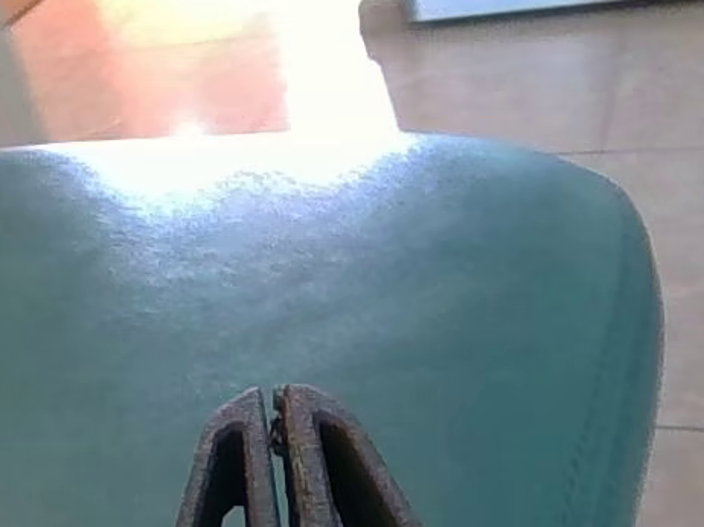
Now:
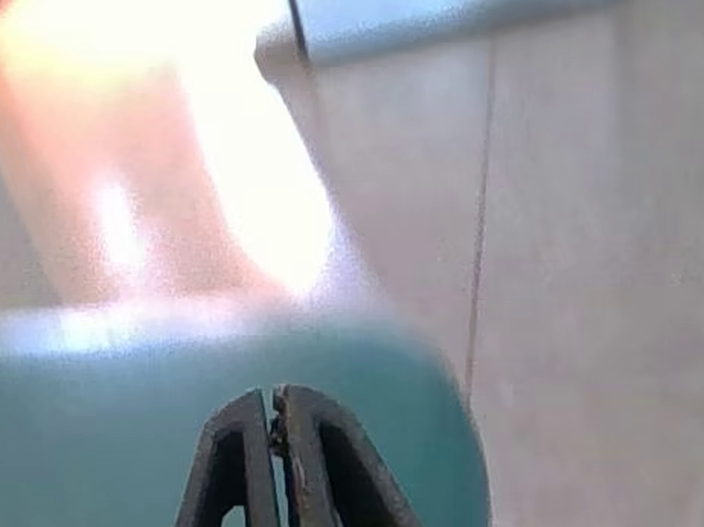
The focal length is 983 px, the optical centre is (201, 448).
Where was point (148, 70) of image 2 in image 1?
[241, 13]
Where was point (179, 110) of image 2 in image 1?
[266, 62]
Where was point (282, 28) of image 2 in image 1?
out of view
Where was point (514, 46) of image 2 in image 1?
[645, 36]
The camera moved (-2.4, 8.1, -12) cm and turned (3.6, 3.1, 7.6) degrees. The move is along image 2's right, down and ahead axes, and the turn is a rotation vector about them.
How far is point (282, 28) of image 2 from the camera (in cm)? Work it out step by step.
Same point in image 1: out of view, so can't triangulate
Estimated depth ~ 216.8 cm
